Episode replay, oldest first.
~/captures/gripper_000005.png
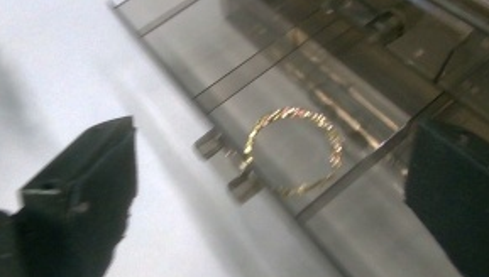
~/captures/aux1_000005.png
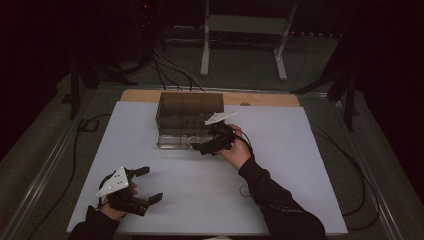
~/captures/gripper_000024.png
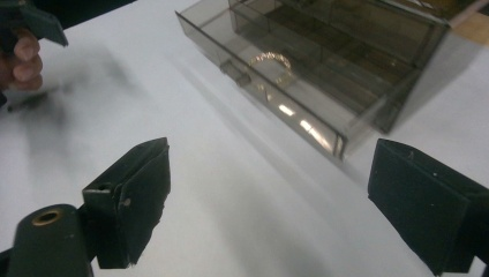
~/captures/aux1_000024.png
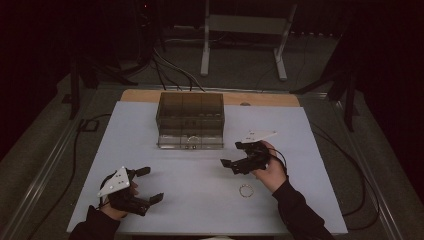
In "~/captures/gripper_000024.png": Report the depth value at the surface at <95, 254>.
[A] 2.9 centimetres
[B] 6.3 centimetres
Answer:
[B] 6.3 centimetres
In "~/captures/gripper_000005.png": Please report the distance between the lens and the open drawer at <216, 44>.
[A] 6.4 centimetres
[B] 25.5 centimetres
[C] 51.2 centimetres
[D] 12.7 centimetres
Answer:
[B] 25.5 centimetres
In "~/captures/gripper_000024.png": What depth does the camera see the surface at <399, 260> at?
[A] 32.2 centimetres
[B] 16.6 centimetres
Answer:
[B] 16.6 centimetres
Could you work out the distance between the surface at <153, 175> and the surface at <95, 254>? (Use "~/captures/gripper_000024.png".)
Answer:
2.5 centimetres
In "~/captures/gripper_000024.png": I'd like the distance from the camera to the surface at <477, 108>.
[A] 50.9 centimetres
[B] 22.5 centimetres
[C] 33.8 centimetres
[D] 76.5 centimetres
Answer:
[B] 22.5 centimetres
